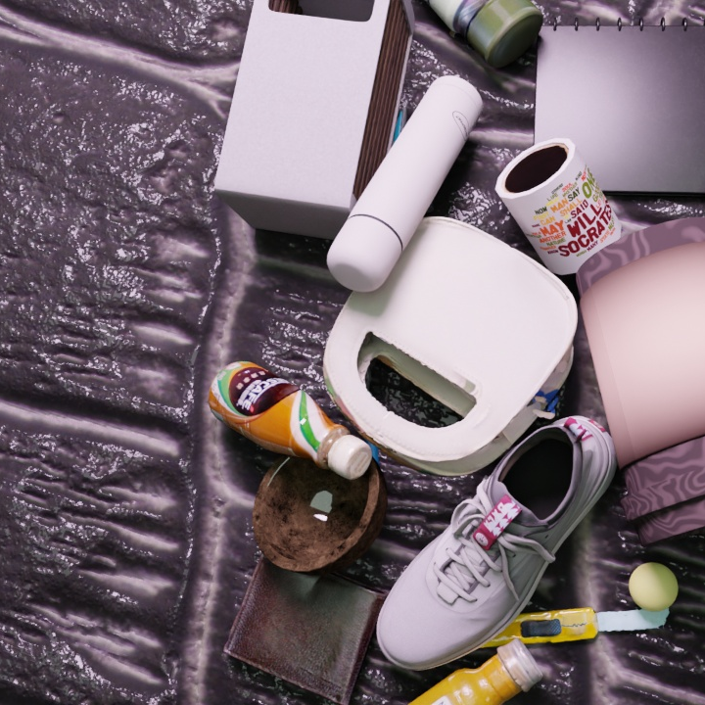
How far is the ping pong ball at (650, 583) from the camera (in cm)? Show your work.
Edges: (627, 586), (678, 586)
Actual span parallel to the image plane ≈ 4.2 cm
Apparent span = 678 - 627 = 51 px
Focal length ≈ 900 px
Depth = focal length × actual span / apparent span = 900 × 4.2 / 51 = 74.1 cm
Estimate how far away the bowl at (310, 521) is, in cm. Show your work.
Edges: (252, 515), (384, 515)
Actual span parallel to the image plane ≈ 11.3 cm
Apparent span = 384 - 252 = 132 px
Depth = focal length × actual span / apparent span = 900 × 11.3 / 132 = 77.0 cm
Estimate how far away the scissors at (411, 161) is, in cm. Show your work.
Edges: (430, 99), (414, 225)
Actual span parallel to the image plane ≈ 11.8 cm
Apparent span = √((430 - 414)² + (225 - 99)²) = 127 px
Depth = focal length × actual span / apparent span = 900 × 11.8 / 127 = 83.6 cm
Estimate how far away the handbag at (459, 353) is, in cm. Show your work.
Edges: (538, 261), (366, 438)
Actual span parallel to the image plane ≈ 20.9 cm
Apparent span = √((538 - 366)² + (438 - 261)²) = 247 px
Depth = focal length × actual span / apparent span = 900 × 20.9 / 247 = 76.2 cm
